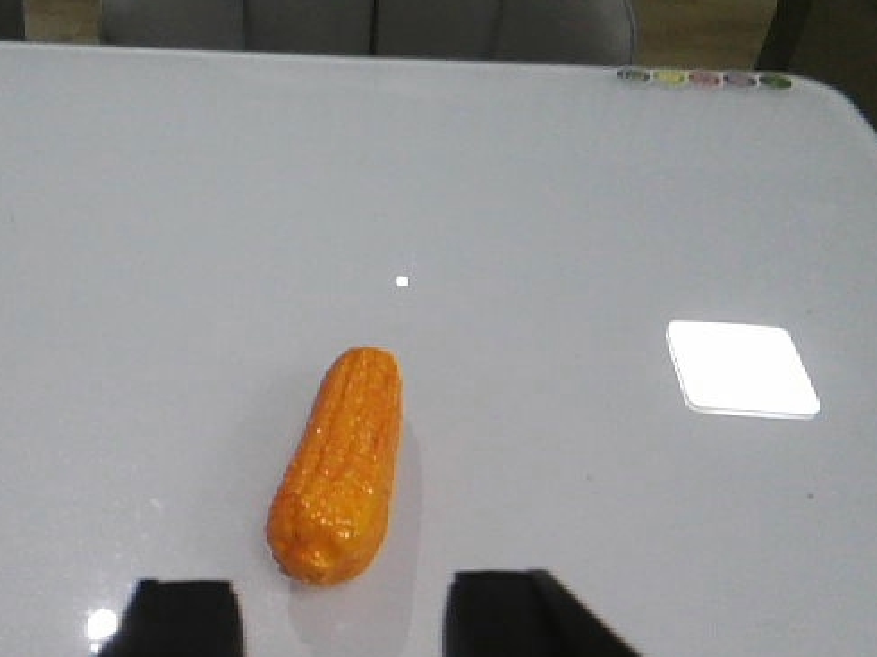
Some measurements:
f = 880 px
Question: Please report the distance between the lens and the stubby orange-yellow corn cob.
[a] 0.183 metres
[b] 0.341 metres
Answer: b

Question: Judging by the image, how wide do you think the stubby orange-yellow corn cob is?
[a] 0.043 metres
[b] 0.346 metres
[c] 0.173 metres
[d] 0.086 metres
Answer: a

